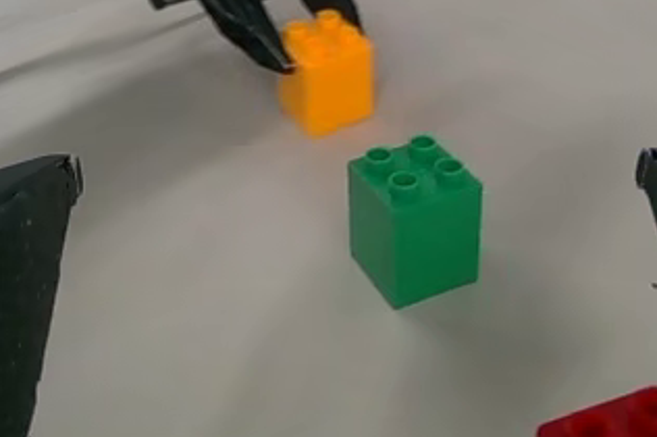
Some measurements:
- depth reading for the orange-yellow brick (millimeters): 342
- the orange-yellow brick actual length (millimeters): 52
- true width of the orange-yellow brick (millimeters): 35
